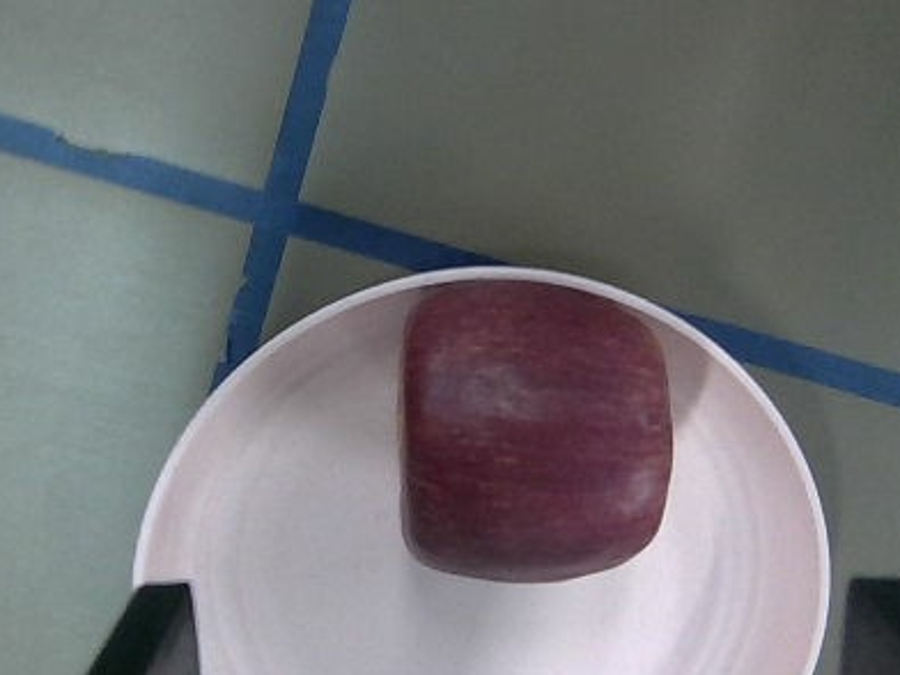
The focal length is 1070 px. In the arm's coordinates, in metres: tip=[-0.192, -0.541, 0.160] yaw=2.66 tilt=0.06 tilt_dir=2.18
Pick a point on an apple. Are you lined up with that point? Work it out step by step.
Apple: at (536, 389)
Going straight down, the gripper lands at: (478, 437)
Error right in the picture ≈ 0.013 m
Error up in the picture ≈ 0.009 m
Picture right, in the arm's axes = (cos(yaw), sin(yaw)) = (cos(2.66), sin(2.66)) = (-0.886, 0.463)
Picture up, in the arm's axes = (-sin(yaw), cos(yaw)) = (-0.463, -0.886)
Move = error right × picture right + error up × picture up = 0.013 × (-0.886, 0.463) + 0.009 × (-0.463, -0.886) = (-0.016, -0.002) m
Target = tip + move = (-0.192, -0.541) + (-0.016, -0.002) = (-0.208, -0.543) m
Length of the move = √((-0.016)² + (-0.002)²) = 0.016 m
Lined up (within 0.02 m)? 0.016 < 0.02, so yes
